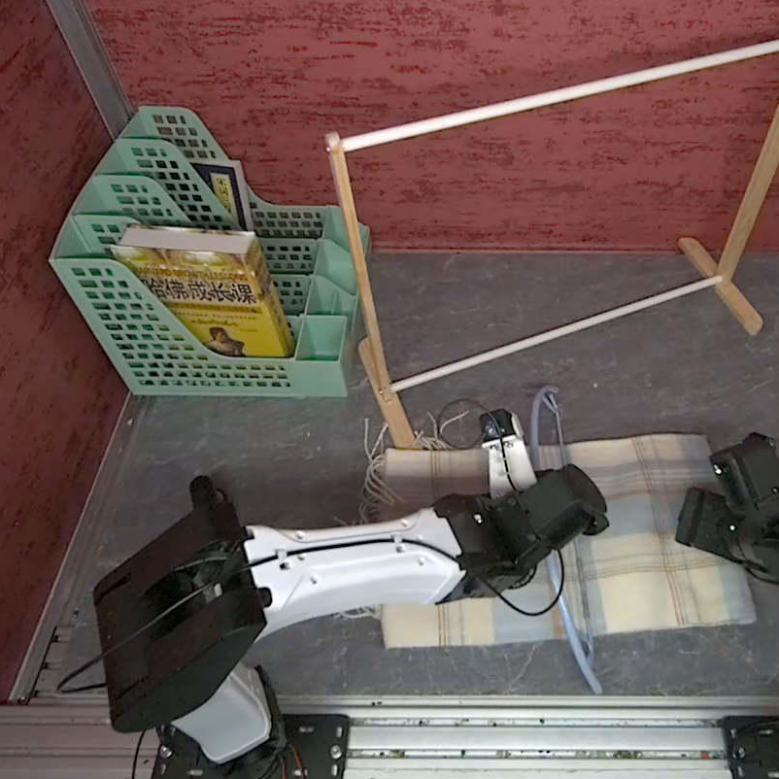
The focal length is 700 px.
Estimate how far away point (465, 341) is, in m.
1.117
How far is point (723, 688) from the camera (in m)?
0.804
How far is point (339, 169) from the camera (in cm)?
70.5
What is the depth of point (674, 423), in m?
1.027
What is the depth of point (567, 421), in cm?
102.7
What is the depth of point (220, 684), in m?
0.459
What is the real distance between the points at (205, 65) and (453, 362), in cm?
55.1
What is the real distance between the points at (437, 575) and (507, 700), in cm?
34.9
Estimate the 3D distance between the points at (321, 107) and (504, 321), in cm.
43.1
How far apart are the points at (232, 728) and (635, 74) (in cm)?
75.1
